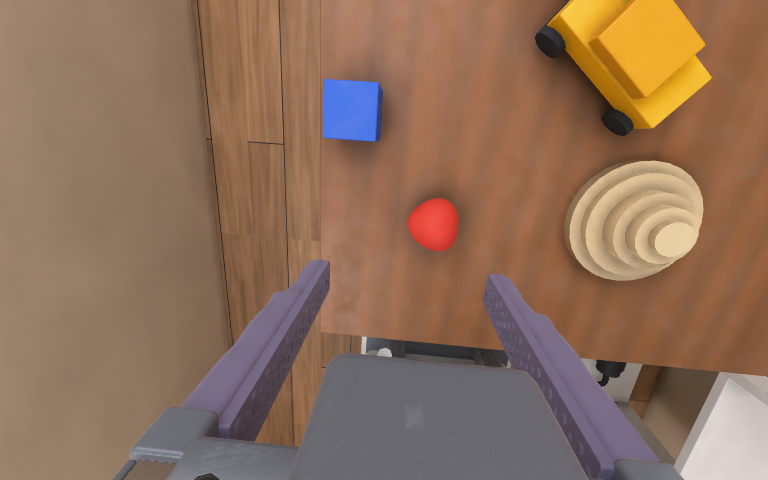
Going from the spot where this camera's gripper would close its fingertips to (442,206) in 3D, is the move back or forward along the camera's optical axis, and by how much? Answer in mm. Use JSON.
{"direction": "forward", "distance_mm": 183}

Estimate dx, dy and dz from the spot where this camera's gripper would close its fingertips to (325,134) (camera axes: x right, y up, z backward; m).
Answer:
(-0.071, 0.129, -0.156)

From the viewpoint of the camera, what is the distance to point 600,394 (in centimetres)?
8.7

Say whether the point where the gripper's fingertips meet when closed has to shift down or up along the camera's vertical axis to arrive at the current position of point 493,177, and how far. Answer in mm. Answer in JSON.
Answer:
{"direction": "up", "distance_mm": 96}

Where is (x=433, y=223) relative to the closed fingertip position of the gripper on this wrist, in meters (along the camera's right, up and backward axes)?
(0.042, 0.040, -0.177)

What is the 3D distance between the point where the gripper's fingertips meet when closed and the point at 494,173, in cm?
26.0

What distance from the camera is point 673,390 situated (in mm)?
1313

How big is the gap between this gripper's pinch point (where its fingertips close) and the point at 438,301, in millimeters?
281

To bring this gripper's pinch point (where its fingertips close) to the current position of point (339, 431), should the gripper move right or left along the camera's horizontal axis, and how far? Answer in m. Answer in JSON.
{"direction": "left", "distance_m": 0.017}

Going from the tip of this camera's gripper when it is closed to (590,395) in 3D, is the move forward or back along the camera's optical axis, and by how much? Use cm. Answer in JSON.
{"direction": "back", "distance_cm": 8.1}

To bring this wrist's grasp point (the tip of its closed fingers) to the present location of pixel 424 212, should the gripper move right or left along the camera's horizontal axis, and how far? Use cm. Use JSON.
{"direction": "right", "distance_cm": 3.3}

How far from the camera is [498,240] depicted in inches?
15.78

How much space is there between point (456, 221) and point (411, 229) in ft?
0.168

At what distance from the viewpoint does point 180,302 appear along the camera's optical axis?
1.134 meters

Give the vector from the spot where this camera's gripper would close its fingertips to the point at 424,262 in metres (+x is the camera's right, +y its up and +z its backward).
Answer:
(0.041, -0.008, -0.250)

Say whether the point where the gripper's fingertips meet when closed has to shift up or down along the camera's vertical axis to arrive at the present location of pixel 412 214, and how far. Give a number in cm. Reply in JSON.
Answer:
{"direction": "up", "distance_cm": 5.1}

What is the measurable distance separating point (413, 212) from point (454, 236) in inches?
2.12

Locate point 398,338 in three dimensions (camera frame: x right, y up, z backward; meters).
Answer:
(0.021, -0.142, -0.457)

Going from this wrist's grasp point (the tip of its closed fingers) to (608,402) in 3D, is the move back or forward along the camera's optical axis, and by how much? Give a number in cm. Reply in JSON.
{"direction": "back", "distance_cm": 8.3}

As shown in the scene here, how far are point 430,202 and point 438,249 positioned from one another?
5.4cm
